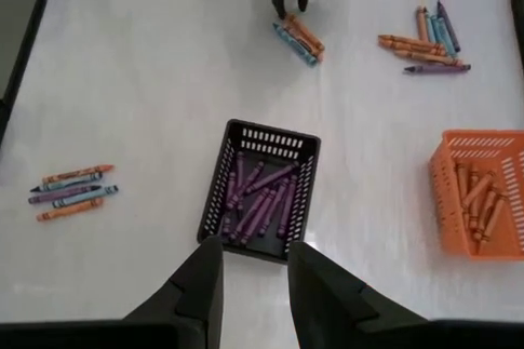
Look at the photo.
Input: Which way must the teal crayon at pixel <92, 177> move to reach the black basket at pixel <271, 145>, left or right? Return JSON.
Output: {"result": "right"}
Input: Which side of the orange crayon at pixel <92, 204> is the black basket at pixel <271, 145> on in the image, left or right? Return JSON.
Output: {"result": "right"}
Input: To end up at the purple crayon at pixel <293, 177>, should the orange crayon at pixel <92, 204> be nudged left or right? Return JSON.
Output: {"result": "right"}
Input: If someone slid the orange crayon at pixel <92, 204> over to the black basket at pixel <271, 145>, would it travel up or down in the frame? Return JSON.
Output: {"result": "up"}
